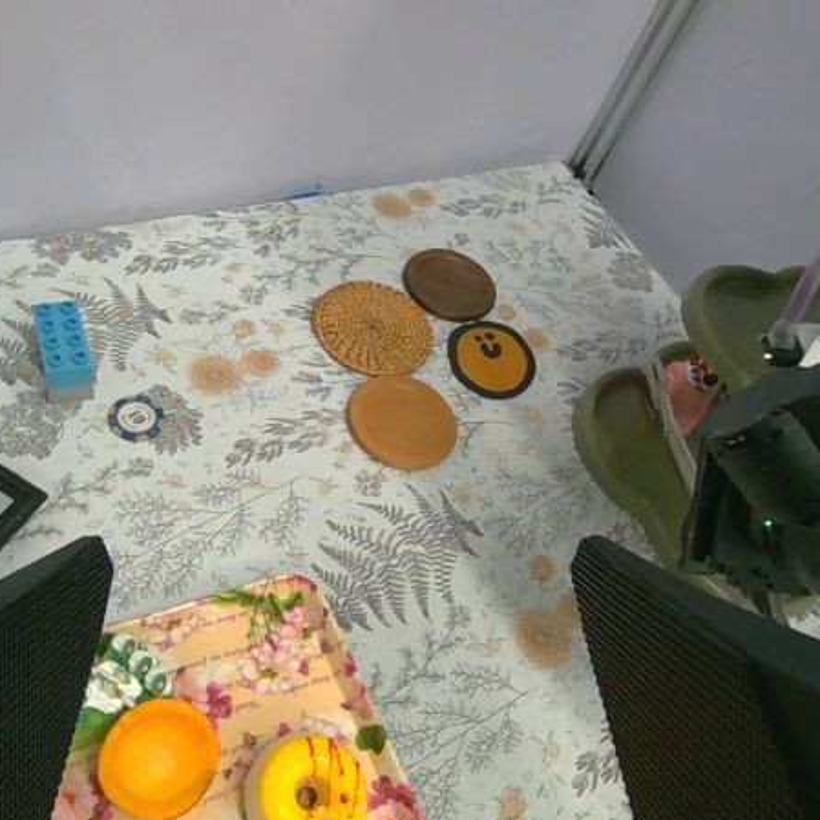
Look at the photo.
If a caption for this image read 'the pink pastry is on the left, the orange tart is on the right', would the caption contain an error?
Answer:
Yes.
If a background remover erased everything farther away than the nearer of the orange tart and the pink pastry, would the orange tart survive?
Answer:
Yes.
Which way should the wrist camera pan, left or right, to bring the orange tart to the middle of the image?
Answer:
Left.
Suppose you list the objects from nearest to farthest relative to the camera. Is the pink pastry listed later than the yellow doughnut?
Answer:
Yes.
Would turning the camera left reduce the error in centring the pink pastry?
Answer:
No.
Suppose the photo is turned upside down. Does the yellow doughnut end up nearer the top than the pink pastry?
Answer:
Yes.
